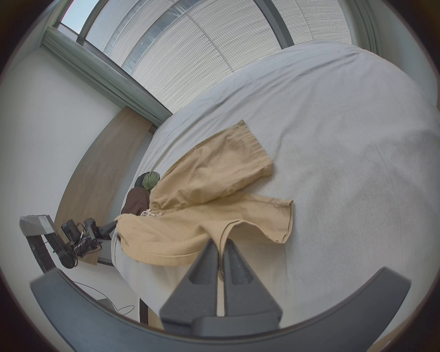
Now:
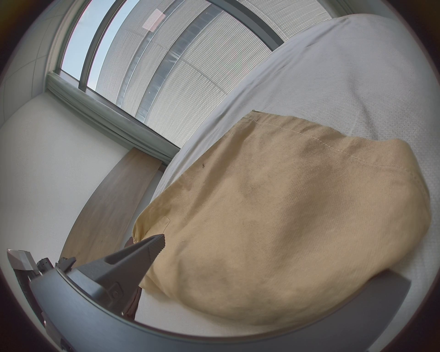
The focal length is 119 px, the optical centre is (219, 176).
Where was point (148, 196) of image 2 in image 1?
[138, 154]
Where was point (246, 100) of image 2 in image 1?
[241, 103]
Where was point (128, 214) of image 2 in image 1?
[121, 170]
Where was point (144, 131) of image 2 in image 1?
[140, 92]
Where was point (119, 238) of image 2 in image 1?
[113, 192]
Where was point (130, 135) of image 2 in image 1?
[125, 94]
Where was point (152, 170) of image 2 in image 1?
[143, 131]
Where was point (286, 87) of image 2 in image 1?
[264, 112]
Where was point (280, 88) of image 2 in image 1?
[261, 110]
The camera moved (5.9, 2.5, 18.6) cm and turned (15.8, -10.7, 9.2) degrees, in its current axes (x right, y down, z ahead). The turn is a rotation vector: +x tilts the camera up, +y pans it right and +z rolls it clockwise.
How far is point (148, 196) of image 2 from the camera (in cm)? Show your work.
Same point in image 1: (138, 154)
Lens distortion: too large to triangulate
Depth ≈ 101.2 cm
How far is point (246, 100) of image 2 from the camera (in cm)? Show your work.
Same point in image 1: (241, 103)
Lens distortion: too large to triangulate
Depth ≈ 28.9 cm
